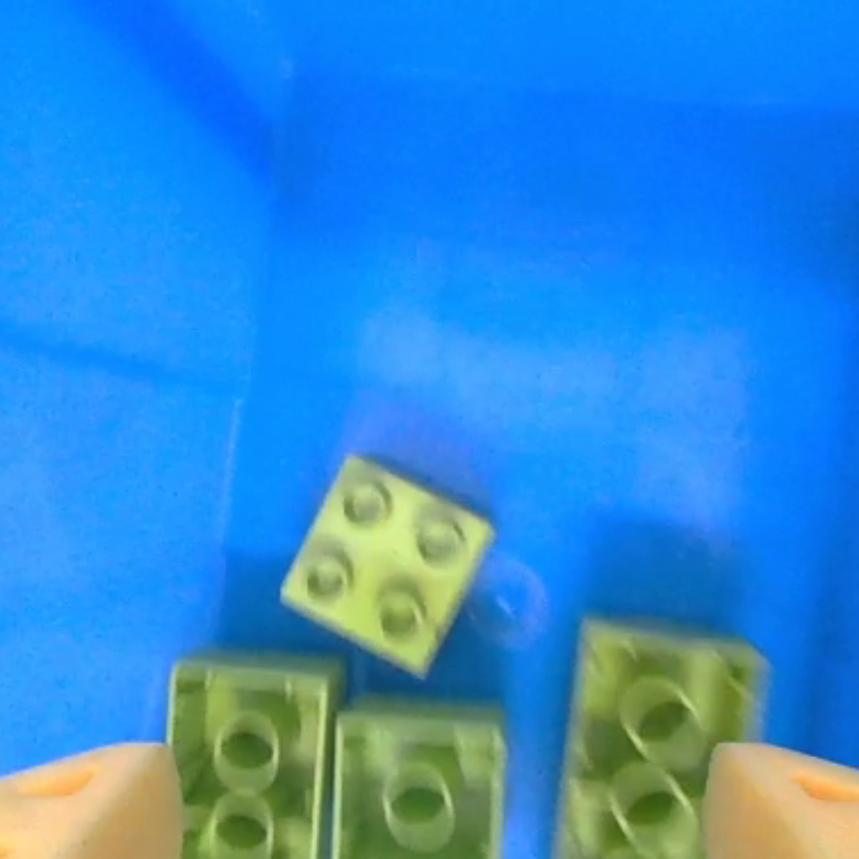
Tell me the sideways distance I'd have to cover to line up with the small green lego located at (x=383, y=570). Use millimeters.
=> 11 millimeters left.
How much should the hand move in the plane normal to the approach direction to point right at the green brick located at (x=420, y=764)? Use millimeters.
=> 3 millimeters left and 52 millimeters down.
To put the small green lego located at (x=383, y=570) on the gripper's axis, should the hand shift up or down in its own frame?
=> Down.
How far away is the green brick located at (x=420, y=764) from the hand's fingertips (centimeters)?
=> 7.7 centimeters.
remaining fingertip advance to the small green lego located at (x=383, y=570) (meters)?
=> 0.078 meters.
